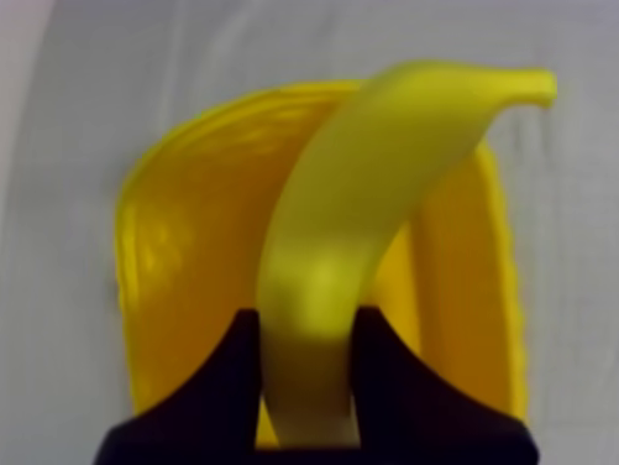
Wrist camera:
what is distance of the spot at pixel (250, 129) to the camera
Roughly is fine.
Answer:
Its depth is about 23 centimeters.
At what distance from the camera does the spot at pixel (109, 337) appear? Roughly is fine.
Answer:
Approximately 36 centimeters.
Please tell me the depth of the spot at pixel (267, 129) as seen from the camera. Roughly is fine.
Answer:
About 24 centimeters.
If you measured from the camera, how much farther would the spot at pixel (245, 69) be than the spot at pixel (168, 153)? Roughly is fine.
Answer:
The gap is 14 centimeters.
